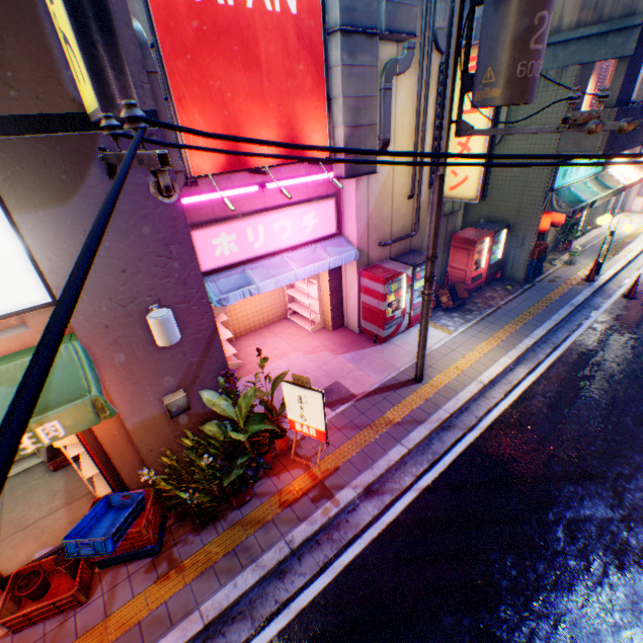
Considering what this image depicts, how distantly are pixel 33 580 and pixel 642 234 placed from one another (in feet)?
78.5

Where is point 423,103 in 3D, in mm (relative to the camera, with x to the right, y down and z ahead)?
(2560, -5446, 8106)

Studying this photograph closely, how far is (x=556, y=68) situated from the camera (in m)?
9.24

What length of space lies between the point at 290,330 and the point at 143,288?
21.5ft

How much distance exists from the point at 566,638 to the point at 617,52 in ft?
40.7

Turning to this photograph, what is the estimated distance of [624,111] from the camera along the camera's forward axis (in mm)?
9122

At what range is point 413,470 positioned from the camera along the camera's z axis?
618cm

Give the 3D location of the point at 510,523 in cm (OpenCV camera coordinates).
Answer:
(308, 328, 527)

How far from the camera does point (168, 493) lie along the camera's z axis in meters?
4.98

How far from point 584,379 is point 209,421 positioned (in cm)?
870

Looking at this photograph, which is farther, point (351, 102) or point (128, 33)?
point (351, 102)

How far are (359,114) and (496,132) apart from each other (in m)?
3.06

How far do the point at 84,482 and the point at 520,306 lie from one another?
41.2 ft

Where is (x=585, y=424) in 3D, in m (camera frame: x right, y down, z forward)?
(5.53, 2.16, 6.80)

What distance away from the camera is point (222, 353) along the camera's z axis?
5.16 meters

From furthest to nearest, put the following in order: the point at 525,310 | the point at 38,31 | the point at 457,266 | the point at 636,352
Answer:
1. the point at 457,266
2. the point at 525,310
3. the point at 636,352
4. the point at 38,31

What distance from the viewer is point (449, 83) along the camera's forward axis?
15.8 ft

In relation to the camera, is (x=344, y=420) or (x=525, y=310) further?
(x=525, y=310)

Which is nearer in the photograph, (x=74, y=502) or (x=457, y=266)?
(x=74, y=502)

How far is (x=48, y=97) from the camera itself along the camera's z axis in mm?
2997

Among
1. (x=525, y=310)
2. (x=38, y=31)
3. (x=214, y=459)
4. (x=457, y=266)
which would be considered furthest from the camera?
(x=457, y=266)

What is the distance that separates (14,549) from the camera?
5279 mm

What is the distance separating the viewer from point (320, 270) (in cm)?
805
